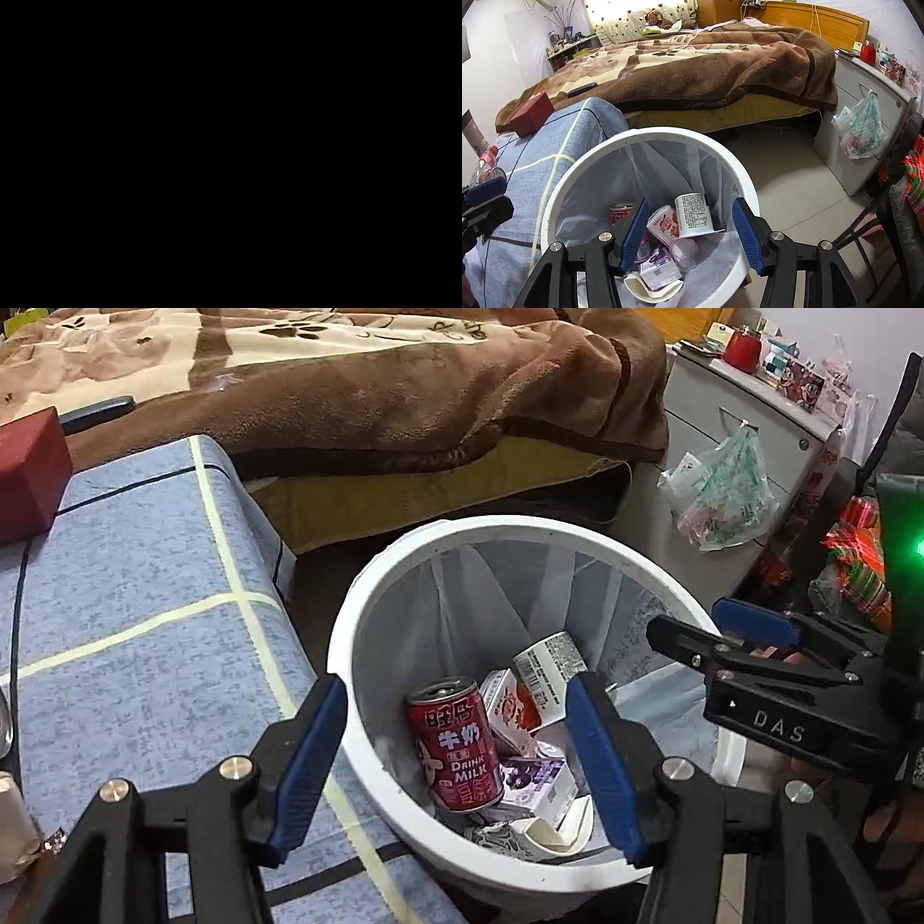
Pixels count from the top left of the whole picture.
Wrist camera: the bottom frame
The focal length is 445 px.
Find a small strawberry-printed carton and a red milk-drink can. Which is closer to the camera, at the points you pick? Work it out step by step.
Small strawberry-printed carton: at (509, 708), depth ≈ 32.0 cm
Red milk-drink can: at (457, 751), depth ≈ 26.0 cm
Comparison: 26.0 < 32.0
Answer: red milk-drink can
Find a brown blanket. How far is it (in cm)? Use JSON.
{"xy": [331, 359], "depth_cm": 59.2}
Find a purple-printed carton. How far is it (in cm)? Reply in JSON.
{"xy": [537, 781], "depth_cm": 27.3}
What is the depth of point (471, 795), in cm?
26.2
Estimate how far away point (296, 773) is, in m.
0.076
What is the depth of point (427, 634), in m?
0.300
